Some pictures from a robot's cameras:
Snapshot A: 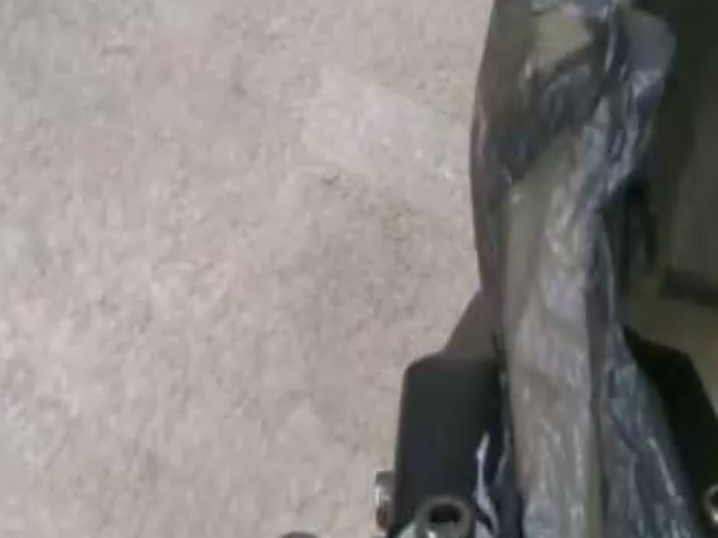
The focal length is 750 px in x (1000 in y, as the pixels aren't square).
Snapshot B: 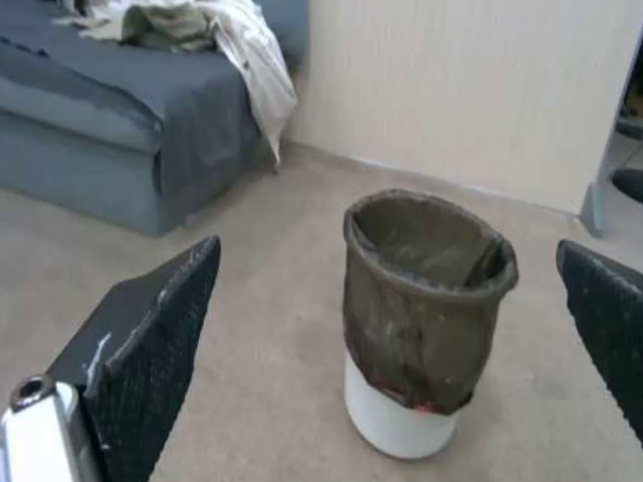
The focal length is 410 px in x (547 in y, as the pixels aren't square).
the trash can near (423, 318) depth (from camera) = 51.4 centimetres
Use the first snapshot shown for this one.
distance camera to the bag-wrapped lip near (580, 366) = 10.6 centimetres
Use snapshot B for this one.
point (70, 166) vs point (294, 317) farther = point (70, 166)
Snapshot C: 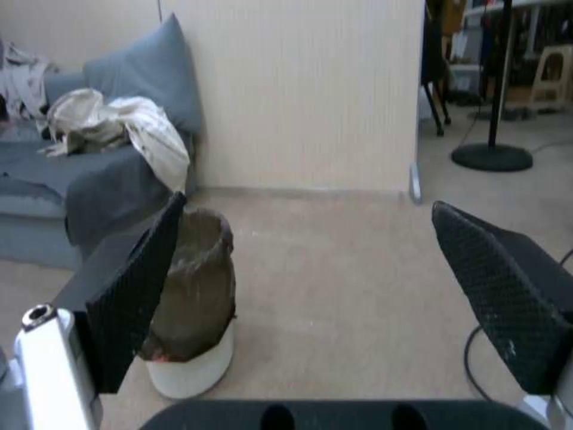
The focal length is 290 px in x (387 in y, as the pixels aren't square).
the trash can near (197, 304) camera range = 56.6 centimetres
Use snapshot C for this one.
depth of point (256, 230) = 122.9 centimetres
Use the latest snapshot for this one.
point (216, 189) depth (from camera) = 167.6 centimetres
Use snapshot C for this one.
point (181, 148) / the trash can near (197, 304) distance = 96.0 centimetres
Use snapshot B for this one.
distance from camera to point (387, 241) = 70.0 centimetres
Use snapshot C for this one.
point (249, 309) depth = 83.7 centimetres
